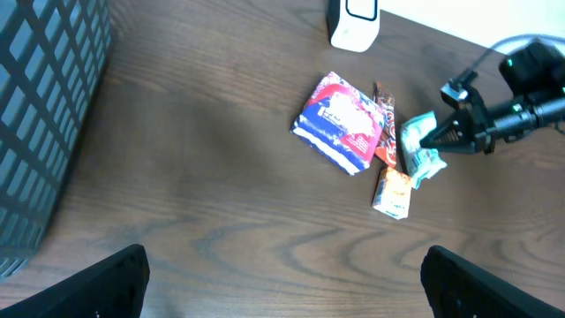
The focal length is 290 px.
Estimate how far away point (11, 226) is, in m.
0.234
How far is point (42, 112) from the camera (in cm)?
24.4
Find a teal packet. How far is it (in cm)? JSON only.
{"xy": [425, 162], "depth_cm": 50.1}
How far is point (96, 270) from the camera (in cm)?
7.4
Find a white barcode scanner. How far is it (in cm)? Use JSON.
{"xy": [354, 14], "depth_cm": 52.4}
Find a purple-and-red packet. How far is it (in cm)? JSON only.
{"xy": [340, 120], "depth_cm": 46.4}
